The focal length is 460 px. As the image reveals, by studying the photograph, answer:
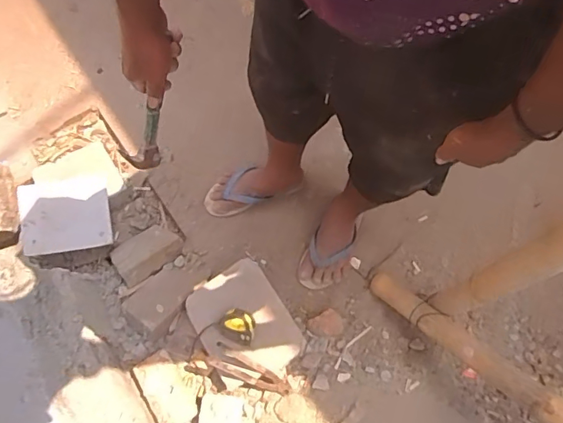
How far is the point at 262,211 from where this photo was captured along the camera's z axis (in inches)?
47.49

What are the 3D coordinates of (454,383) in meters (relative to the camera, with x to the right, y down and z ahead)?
(0.385, 0.377, 1.087)

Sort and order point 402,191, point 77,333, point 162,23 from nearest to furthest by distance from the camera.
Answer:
point 162,23
point 402,191
point 77,333

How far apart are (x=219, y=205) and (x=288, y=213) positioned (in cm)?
18.1

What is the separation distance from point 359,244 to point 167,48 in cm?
78.4

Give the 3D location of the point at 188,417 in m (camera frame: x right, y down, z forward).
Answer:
(-0.197, 0.428, 1.015)

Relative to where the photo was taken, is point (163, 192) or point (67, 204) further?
point (163, 192)

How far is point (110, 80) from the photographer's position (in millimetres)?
1329

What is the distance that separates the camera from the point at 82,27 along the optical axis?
139.3 cm

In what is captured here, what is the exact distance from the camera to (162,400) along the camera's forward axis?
100.2 cm

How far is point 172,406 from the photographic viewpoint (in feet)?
3.303

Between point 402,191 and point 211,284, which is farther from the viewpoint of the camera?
point 211,284

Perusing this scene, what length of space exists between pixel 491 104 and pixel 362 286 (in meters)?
0.713

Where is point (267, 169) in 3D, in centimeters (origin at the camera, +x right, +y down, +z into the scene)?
(-3.7, -11.2, 120.4)

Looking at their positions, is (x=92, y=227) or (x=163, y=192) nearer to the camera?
(x=92, y=227)

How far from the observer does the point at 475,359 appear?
92.6cm

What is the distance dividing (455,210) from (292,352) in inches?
23.38

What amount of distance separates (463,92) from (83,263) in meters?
0.988

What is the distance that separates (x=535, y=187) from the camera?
1299mm

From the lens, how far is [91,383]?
857 mm

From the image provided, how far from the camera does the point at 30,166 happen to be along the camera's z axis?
1246 mm

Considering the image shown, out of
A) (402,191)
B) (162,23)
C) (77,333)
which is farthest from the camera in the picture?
(77,333)

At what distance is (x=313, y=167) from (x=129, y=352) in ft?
2.159
